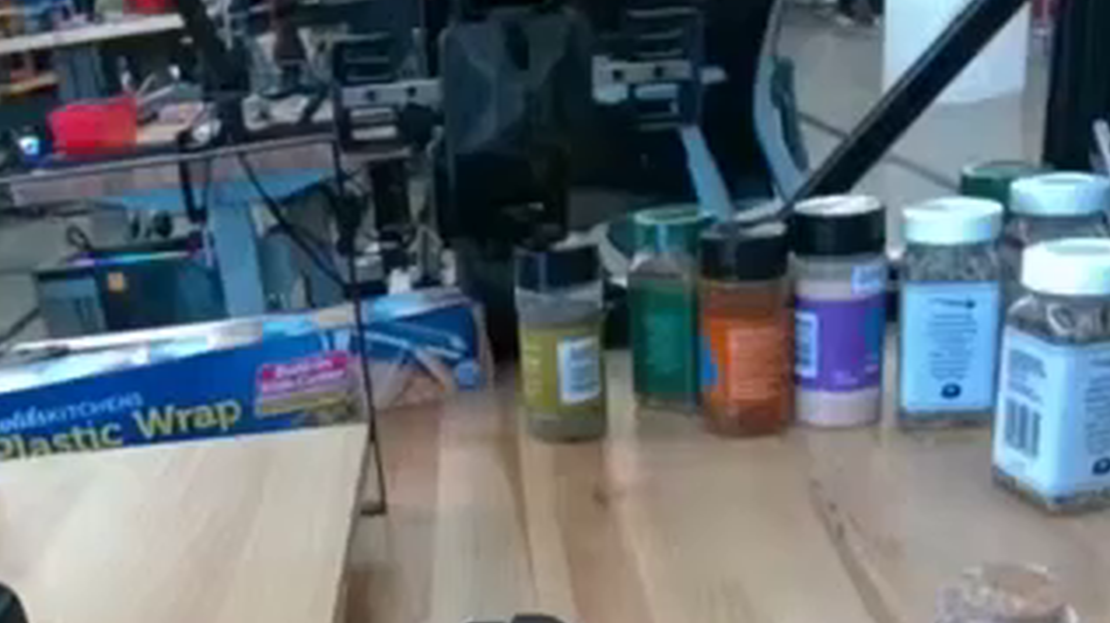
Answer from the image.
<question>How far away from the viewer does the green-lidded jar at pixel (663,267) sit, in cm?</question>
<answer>Somewhere near 60.2 cm.</answer>
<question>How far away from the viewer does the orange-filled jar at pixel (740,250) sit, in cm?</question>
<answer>Somewhere near 55.6 cm.</answer>
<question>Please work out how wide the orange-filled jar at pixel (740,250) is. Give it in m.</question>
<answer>Roughly 0.045 m.</answer>
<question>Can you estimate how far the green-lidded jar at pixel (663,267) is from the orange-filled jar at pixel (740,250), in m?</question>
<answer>They're about 0.054 m apart.</answer>
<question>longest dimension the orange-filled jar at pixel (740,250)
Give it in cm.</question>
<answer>It comes to about 10.9 cm.</answer>
